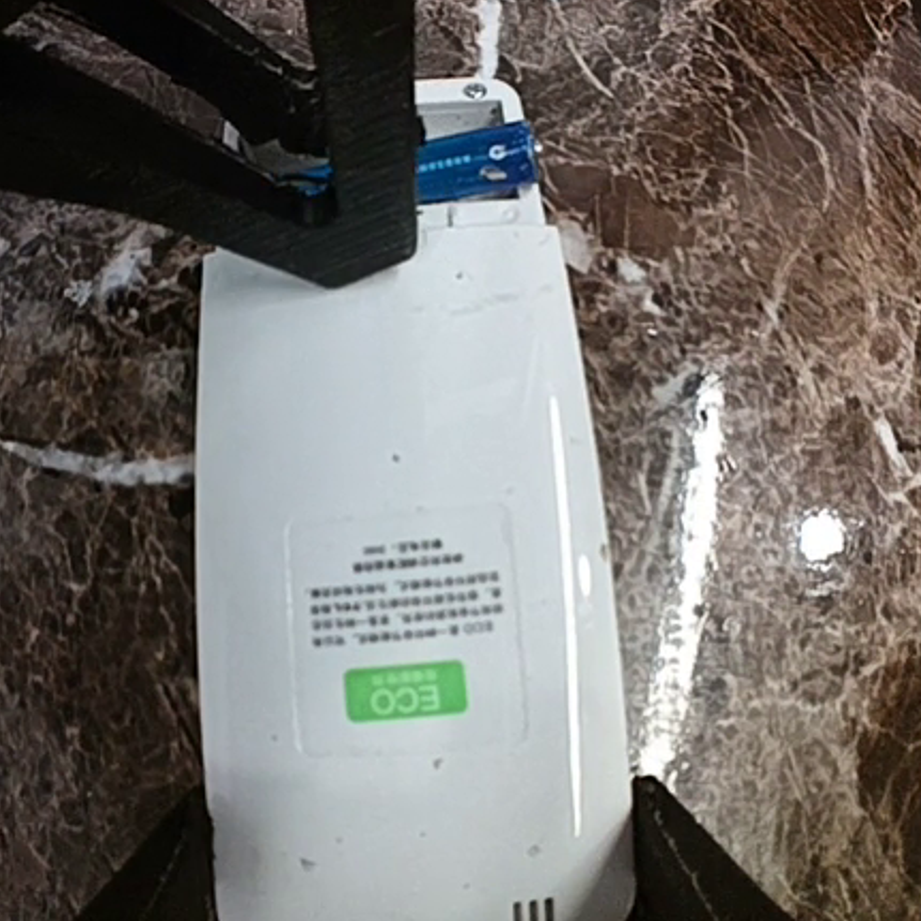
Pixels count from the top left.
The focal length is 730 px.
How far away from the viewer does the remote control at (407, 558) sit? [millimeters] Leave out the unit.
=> 91
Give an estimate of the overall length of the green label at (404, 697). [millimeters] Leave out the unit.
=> 14
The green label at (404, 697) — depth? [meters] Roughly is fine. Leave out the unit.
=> 0.09
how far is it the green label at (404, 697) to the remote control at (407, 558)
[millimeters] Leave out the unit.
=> 17
